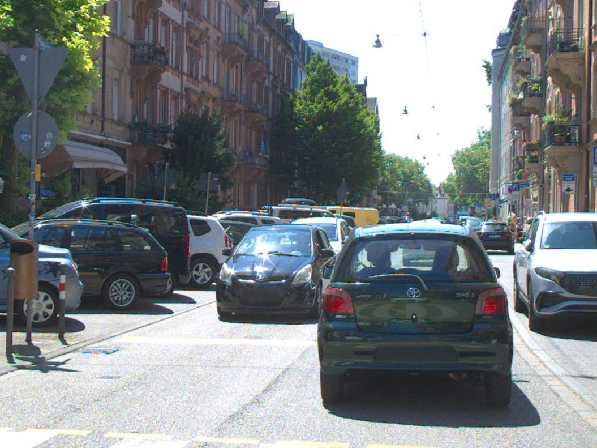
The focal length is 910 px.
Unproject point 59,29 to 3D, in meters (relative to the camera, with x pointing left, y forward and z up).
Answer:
(6.54, 24.72, 5.05)

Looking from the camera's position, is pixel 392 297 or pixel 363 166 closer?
pixel 392 297

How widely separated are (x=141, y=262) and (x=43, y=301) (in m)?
4.38

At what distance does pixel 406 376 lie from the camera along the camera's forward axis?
7.76m

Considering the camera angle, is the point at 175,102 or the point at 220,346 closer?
the point at 220,346

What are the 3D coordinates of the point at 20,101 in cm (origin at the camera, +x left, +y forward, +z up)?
(788, 2561, 330)

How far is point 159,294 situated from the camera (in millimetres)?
16037

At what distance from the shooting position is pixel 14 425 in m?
6.98

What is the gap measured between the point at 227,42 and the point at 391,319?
54.2 meters

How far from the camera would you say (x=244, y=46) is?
198 feet

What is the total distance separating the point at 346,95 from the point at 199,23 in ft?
74.1

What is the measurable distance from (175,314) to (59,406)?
8.15 m

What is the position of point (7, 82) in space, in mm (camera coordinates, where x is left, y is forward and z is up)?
(8196, 25466, 3803)

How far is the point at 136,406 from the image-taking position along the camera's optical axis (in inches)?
301

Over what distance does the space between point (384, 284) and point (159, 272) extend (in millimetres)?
9167

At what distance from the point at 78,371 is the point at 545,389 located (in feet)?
15.5

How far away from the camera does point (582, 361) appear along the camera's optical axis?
10.5m

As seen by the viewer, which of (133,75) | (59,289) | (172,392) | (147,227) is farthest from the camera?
(133,75)

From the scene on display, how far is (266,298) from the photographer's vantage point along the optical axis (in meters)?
14.7

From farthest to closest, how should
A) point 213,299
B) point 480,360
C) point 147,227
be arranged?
point 213,299 > point 147,227 > point 480,360

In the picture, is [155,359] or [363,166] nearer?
[155,359]

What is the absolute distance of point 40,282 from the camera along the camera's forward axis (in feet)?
37.2

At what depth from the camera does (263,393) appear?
8293mm
